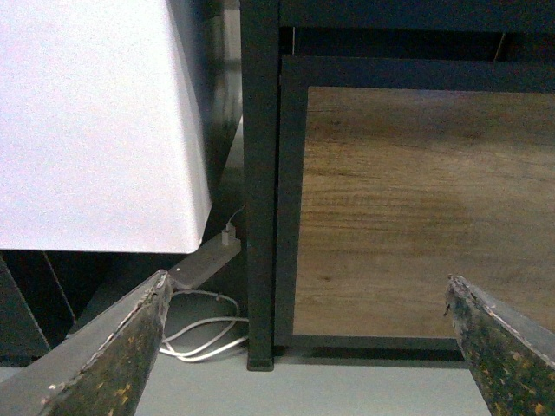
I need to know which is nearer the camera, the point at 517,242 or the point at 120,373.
point at 120,373
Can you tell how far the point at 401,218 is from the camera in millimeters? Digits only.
432
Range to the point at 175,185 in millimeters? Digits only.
355
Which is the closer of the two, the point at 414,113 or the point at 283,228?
point at 414,113
